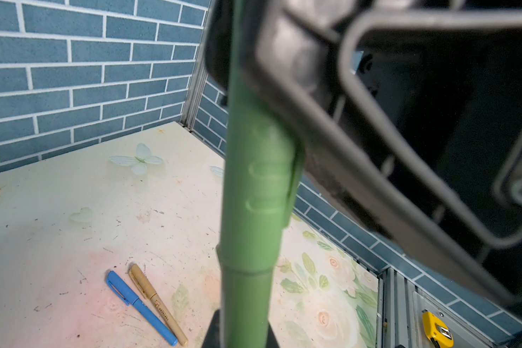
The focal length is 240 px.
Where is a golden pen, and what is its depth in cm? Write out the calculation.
Position in the image: (136, 274)
Edge pixels: (130, 267), (185, 345)
Apparent size = sqrt((185 - 130)^2 + (345 - 267)^2) = 95 px
Physical size ≈ 13.3 cm
Depth = focal length * physical size / apparent size = 240 * 13.3 / 95 = 33.6 cm
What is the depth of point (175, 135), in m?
0.676
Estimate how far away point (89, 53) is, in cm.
41.8
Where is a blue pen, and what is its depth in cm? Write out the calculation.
Position in the image: (120, 288)
Edge pixels: (107, 275), (175, 345)
Apparent size = sqrt((175 - 107)^2 + (345 - 275)^2) = 98 px
Physical size ≈ 13.5 cm
Depth = focal length * physical size / apparent size = 240 * 13.5 / 98 = 33.1 cm
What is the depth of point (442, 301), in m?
0.593
